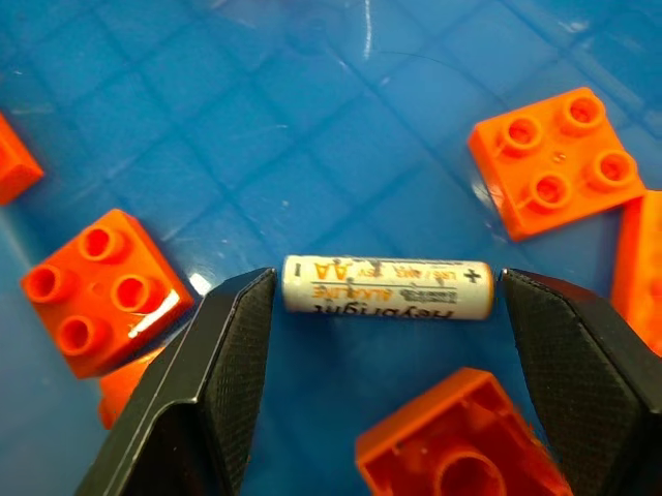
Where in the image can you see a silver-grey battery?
(385, 287)

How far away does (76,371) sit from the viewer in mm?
96

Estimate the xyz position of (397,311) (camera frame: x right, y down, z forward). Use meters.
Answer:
(0.018, 0.016, 0.100)

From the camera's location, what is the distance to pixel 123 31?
140 mm

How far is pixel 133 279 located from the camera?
3.96 inches

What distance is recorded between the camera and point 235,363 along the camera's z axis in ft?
0.230

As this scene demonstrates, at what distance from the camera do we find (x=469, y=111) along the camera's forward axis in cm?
12.4

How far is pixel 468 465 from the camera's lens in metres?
0.084

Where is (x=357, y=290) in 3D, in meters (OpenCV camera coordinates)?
(0.008, 0.011, 0.099)

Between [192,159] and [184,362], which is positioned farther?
[192,159]

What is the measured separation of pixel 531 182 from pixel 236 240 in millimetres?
80

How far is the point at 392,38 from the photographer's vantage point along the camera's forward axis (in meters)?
0.132

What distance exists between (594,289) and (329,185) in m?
0.076

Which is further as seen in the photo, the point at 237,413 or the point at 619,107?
the point at 619,107

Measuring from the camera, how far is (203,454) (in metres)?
0.061

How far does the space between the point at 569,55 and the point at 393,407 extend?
0.120 metres
